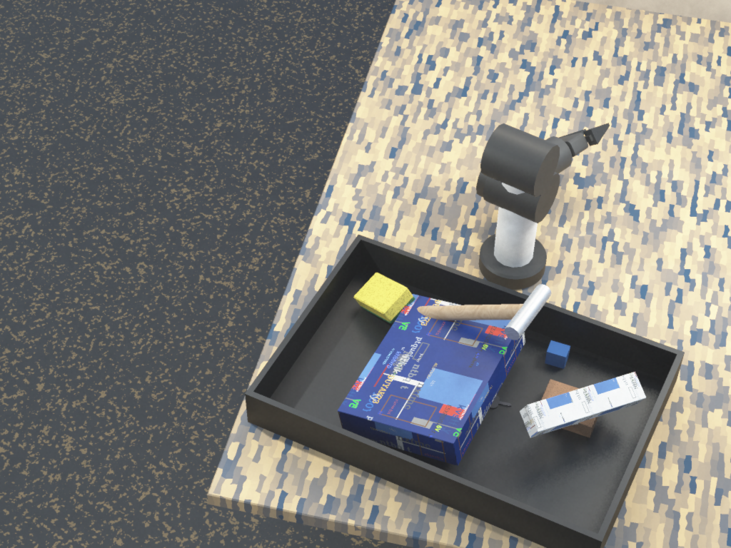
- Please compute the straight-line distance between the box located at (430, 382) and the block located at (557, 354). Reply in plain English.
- About 0.24 metres, straight-line.
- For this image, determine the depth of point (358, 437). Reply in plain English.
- I'd say 2.05 metres.
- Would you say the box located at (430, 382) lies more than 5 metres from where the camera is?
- Nope.
